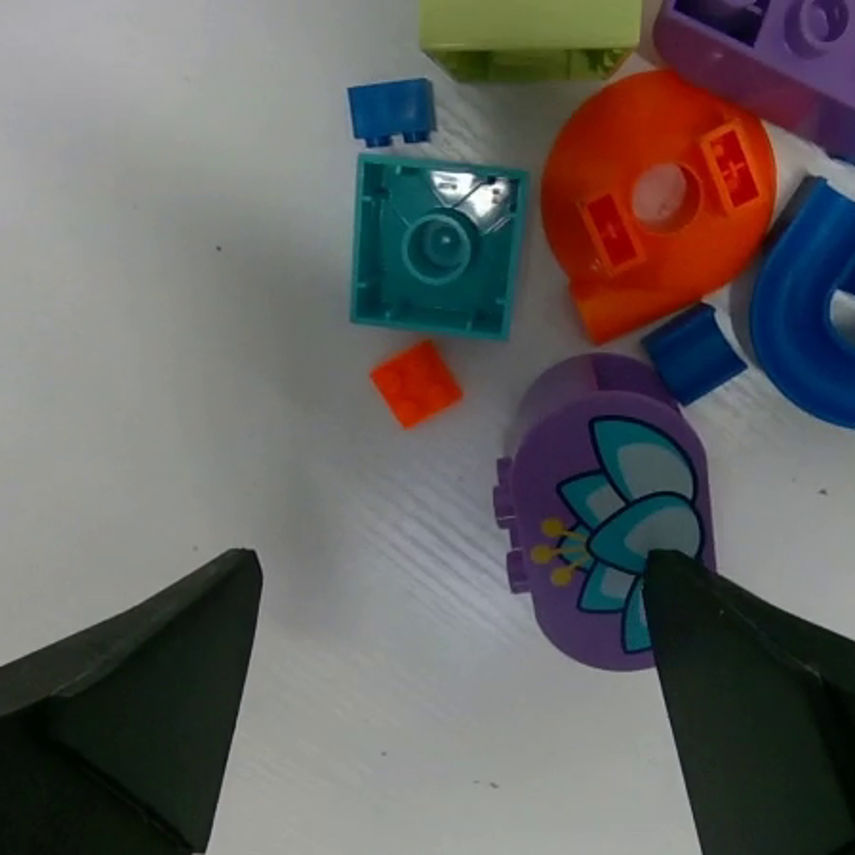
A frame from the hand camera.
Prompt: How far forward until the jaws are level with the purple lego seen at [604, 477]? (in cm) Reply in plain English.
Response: 1.3 cm along the approach axis.

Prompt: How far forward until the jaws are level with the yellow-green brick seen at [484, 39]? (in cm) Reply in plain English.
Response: 3.4 cm along the approach axis.

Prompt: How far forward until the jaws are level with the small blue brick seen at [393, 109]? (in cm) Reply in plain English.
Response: 6.7 cm along the approach axis.

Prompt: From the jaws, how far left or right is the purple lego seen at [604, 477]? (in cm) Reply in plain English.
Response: It comes to 3.1 cm right.

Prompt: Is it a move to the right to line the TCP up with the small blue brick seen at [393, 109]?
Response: no

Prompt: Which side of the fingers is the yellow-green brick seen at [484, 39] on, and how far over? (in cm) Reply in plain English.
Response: I'd say 0.6 cm right.

